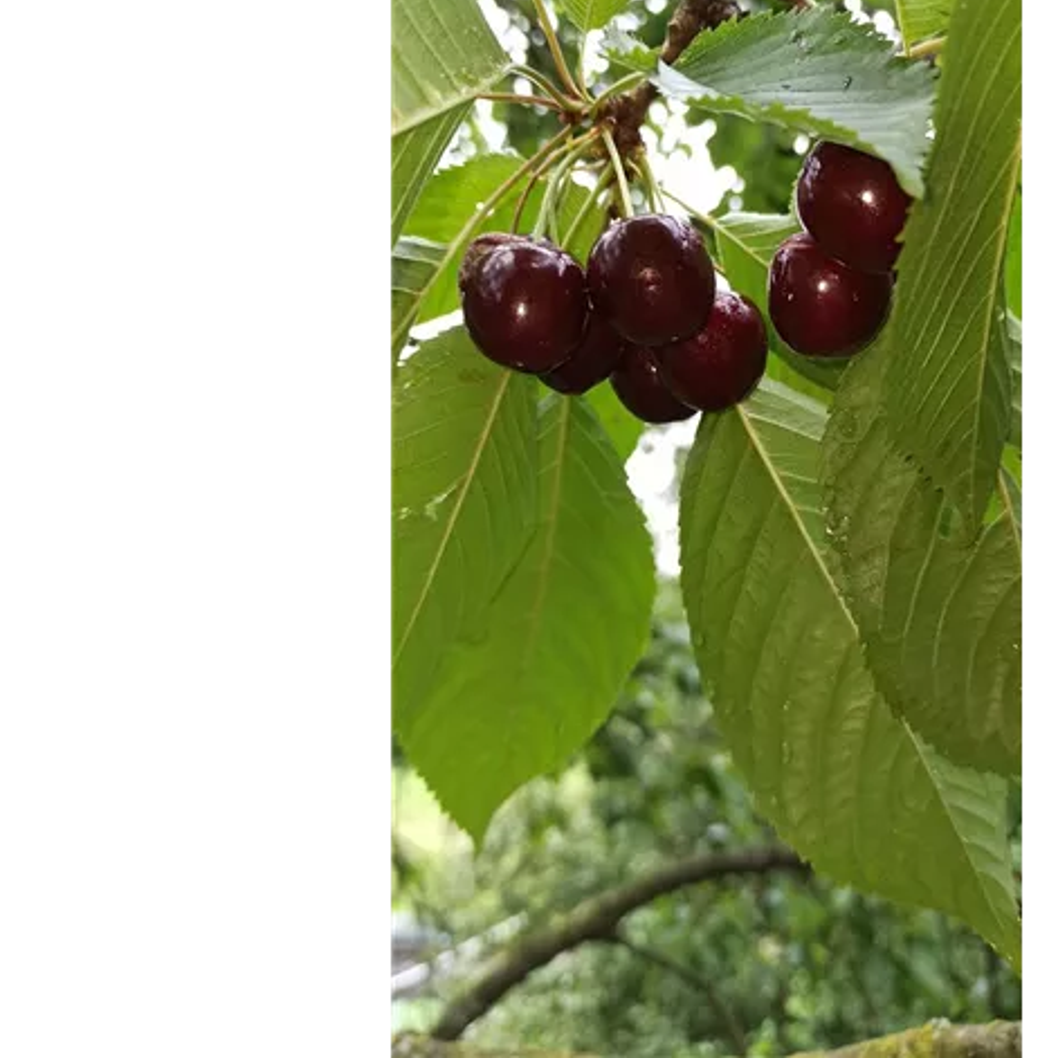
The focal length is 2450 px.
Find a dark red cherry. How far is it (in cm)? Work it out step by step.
Location: (526, 304)
Opposite edges: (499, 243), (553, 367)
Size in pixels = √((553 − 499)² + (367 − 243)²) = 135 px
Real size ≈ 2.3 cm
Distance from the camera = focal length × real size / size in pixels = 2450 × 2.3 / 135 = 41.7 cm
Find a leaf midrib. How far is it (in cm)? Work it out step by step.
Location: (856, 657)
Opposite edges: (740, 405), (996, 917)
Size in pixels = √((996 − 740)² + (917 − 405)²) = 572 px
Real size ≈ 11.0 cm
Distance from the camera = focal length × real size / size in pixels = 2450 × 11.0 / 572 = 47.1 cm
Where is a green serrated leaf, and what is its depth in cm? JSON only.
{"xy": [967, 223], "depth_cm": 37.7}
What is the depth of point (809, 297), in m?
0.412
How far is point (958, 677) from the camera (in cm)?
44.5
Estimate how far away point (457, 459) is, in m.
0.466
